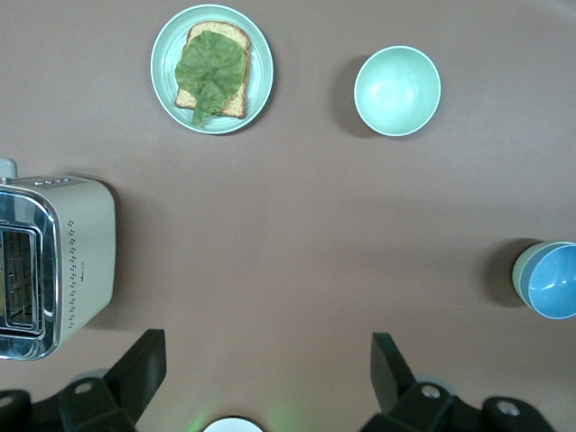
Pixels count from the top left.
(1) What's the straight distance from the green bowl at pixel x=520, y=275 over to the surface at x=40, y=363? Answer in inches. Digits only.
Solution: 36.7
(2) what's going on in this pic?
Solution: A top-down view of a plain tabletop with a toaster on the left, bread with a green leaf on a mint plate, a mint bowl, a blue bowl nested in a pale green one, and dark gripper parts at the bottom edge.
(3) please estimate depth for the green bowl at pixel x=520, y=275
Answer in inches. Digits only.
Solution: 23.9
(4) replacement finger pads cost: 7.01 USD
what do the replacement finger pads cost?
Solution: They cost 7.01 USD.
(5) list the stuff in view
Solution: Toaster, plate, slice of bread, green leaf, mint bowl, blue bowl nested in a pale green one, a white round thing at the bottom edge, and black gripper parts.
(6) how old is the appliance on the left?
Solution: Can't tell its age from a photo.
